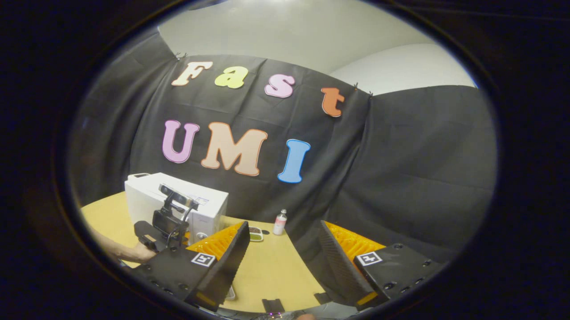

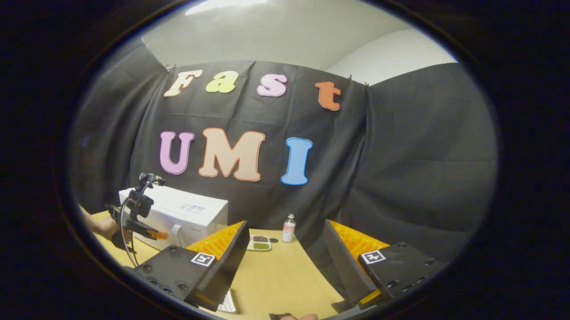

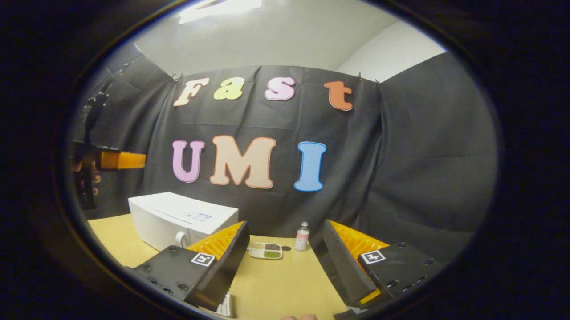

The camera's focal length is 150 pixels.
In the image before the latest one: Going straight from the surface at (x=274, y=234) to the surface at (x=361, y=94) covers 1270 mm.
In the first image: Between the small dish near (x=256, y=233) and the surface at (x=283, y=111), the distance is 879 mm.
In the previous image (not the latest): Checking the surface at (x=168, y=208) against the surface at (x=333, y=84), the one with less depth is the surface at (x=168, y=208).
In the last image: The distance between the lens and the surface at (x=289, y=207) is 789 mm.
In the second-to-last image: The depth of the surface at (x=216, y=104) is 775 mm.
